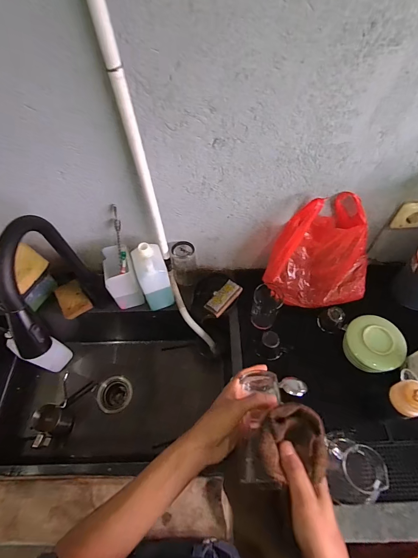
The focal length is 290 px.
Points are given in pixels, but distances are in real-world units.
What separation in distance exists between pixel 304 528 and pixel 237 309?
508 millimetres

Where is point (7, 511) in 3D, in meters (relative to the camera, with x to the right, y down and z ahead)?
(-0.412, 0.472, 0.618)

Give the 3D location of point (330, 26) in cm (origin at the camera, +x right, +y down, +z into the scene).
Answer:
(16.0, -33.4, 37.3)

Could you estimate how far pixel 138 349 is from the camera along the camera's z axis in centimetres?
109.4

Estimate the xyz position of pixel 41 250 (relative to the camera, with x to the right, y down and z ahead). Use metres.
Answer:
(-0.460, -0.079, 0.802)

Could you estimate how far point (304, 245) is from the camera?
715 millimetres

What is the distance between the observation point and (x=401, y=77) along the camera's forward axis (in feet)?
1.40

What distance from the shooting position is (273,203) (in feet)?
2.14

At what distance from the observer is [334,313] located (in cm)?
74.8

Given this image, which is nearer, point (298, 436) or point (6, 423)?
point (298, 436)

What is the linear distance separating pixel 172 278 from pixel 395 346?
57.1 centimetres

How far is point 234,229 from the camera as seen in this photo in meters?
0.73

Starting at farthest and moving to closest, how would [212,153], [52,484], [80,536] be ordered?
[52,484], [212,153], [80,536]

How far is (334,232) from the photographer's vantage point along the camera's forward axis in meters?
0.68

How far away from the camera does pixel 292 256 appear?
0.73 meters

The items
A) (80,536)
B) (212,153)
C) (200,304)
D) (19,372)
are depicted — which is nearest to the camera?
(80,536)

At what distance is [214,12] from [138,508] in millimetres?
655

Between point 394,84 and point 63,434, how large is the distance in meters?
1.13

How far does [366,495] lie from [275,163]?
0.67 m

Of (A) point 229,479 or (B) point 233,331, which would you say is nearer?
(A) point 229,479

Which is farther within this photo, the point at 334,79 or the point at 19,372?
the point at 19,372

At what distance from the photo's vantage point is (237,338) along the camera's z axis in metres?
0.77

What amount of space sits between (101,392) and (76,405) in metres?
0.08
